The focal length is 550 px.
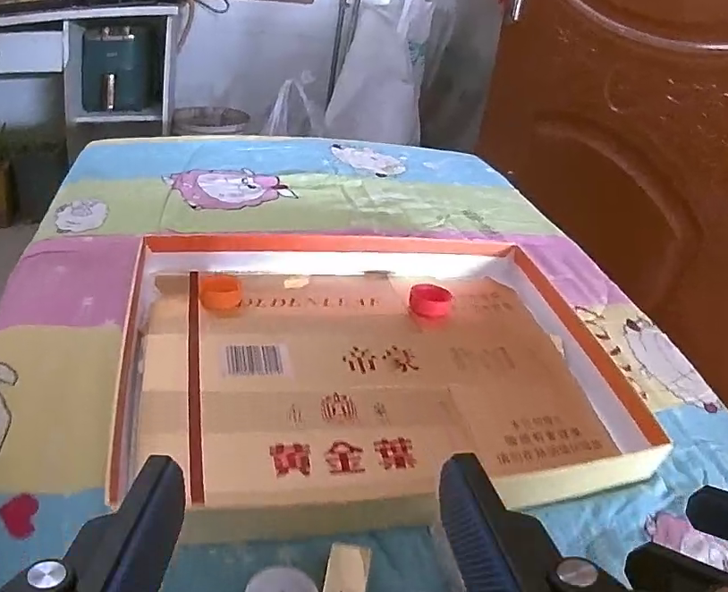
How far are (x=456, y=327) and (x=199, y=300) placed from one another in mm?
177

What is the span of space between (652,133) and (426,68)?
1078 millimetres

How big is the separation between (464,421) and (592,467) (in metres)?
0.081

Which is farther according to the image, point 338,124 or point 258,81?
point 258,81

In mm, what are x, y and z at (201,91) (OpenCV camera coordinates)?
(-611, -796, 1953)

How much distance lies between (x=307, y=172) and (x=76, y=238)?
0.272m

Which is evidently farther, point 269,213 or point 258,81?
point 258,81

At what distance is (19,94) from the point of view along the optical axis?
5.260ft

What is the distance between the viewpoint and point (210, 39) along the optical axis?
6.158ft

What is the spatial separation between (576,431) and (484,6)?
160.5 centimetres

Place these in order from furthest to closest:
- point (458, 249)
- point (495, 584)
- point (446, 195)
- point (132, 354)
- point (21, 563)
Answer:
1. point (446, 195)
2. point (458, 249)
3. point (132, 354)
4. point (21, 563)
5. point (495, 584)

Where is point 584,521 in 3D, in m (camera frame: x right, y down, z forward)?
(0.120, 0.118, 0.259)

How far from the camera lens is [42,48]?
52.00 inches

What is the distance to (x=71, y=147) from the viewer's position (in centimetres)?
159.5

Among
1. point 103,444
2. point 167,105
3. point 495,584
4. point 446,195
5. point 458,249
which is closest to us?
point 495,584

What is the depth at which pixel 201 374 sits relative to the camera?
29.1 centimetres

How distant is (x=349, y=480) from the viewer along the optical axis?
0.261 m

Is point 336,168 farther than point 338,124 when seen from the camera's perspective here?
No

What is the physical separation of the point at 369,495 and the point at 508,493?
74 mm

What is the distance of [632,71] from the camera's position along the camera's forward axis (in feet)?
2.450

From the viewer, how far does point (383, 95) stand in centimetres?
151.0

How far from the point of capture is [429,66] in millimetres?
1668

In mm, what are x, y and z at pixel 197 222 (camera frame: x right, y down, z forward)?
(-146, -66, 466)
